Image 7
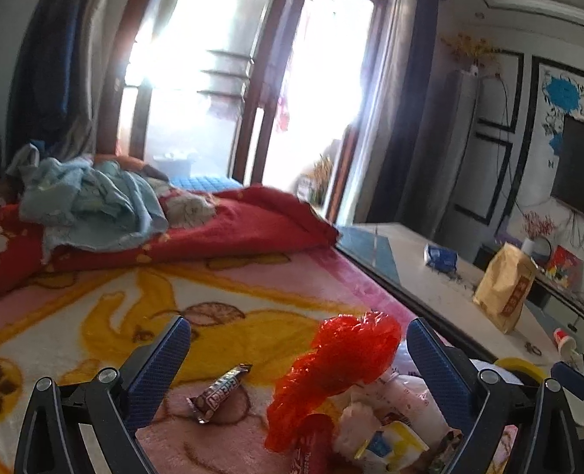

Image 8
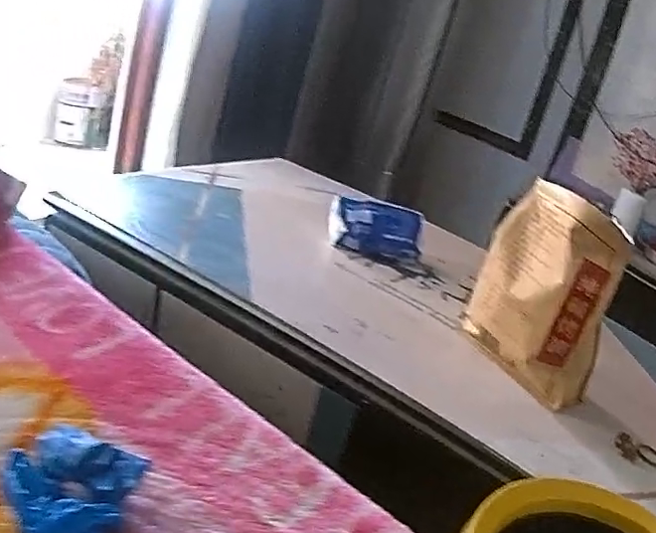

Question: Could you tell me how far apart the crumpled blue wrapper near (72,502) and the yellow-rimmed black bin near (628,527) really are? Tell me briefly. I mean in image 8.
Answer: Straight line: 17.3 in.

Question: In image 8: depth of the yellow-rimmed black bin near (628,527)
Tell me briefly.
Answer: About 17.1 in from the camera.

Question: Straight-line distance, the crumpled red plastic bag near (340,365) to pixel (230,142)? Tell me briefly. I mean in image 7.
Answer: They're about 62.9 in apart.

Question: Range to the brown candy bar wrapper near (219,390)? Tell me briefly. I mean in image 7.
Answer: It's roughly 8.2 in from the lens.

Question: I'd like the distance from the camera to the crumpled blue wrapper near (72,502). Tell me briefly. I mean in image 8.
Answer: Estimated at 8.2 in.

